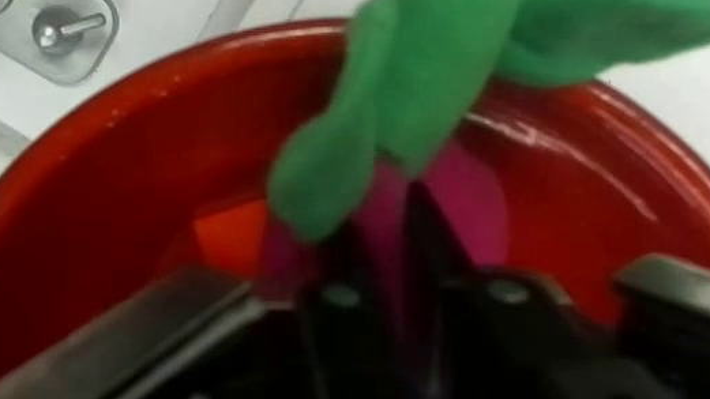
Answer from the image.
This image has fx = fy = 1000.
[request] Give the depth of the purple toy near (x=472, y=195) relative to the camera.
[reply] 7.2 inches.
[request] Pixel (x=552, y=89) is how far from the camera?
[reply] 6.8 inches.
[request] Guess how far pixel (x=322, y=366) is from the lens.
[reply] 4.2 inches.
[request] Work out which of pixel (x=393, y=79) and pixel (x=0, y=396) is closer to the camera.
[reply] Pixel (x=0, y=396).
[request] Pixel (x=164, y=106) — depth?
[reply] 6.6 inches.
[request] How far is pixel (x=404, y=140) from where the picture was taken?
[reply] 6.0 inches.
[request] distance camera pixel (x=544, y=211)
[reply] 7.4 inches.
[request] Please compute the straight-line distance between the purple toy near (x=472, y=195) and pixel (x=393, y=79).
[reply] 1.6 inches.
